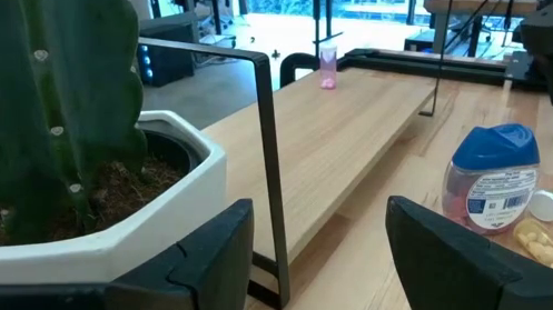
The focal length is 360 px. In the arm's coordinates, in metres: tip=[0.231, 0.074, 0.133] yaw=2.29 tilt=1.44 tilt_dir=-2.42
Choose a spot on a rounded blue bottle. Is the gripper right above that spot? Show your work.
Rounded blue bottle: pixel (493, 175)
Going straight down, the gripper lands: below the picture
Offset right in the picture ~ 0.151 m
Offset up in the picture ~ 0.154 m
Picture right, in the arm's axes = (cos(yaw), sin(yaw)) = (cos(2.29), sin(2.29)) = (-0.659, 0.752)
Picture up, in the arm's axes = (-sin(yaw), cos(yaw)) = (-0.752, -0.659)
Move = offset right * picture right + offset up * picture up = 0.151 * (-0.659, 0.752) + 0.154 * (-0.752, -0.659) = (-0.215, 0.012) m
Goal = tip + move = (0.231, 0.074) + (-0.215, 0.012) = (0.016, 0.086) m
Distance to move = sqrt((-0.215)**2 + 0.012**2) = 0.215 m
Lined up (within 0.02 m)? 0.215 >= 0.02, so no
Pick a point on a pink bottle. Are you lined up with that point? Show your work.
Pink bottle: pixel (328, 65)
Going straight down, the gripper lands: below the picture
Offset right in the picture ~ 0.049 m
Offset up in the picture ~ 0.440 m
Picture right, in the arm's axes = (cos(yaw), sin(yaw)) = (cos(2.29), sin(2.29)) = (-0.659, 0.752)
Picture up, in the arm's axes = (-sin(yaw), cos(yaw)) = (-0.752, -0.659)
Move = offset right * picture right + offset up * picture up = 0.049 * (-0.659, 0.752) + 0.440 * (-0.752, -0.659) = (-0.363, -0.253) m
Goal = tip + move = (0.231, 0.074) + (-0.363, -0.253) = (-0.132, -0.179) m
Distance to move = sqrt((-0.363)**2 + (-0.253)**2) = 0.442 m
Lined up (within 0.02 m)? 0.442 >= 0.02, so no
